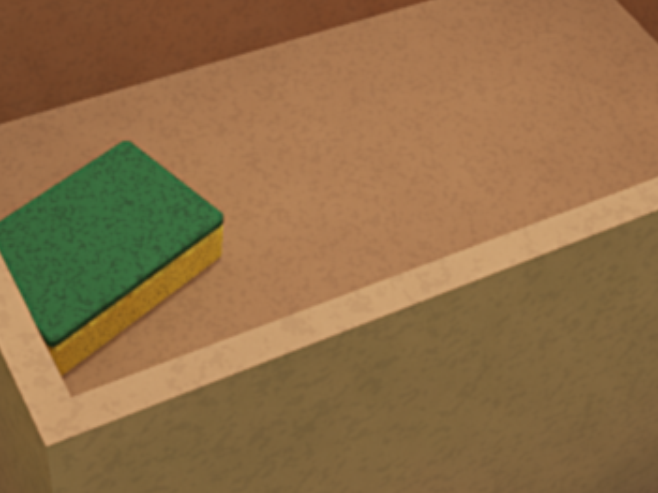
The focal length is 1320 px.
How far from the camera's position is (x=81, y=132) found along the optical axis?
0.589 metres

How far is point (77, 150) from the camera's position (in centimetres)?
58.2

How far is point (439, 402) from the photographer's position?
310 mm

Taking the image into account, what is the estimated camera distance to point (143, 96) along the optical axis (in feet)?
1.992

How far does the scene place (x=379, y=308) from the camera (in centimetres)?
26.7

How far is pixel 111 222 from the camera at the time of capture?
1.714ft

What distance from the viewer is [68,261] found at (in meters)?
0.508

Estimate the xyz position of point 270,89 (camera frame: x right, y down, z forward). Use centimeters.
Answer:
(-2.7, -7.4, 61.8)

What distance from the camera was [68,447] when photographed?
0.800ft

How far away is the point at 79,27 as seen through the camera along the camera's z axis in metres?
0.569
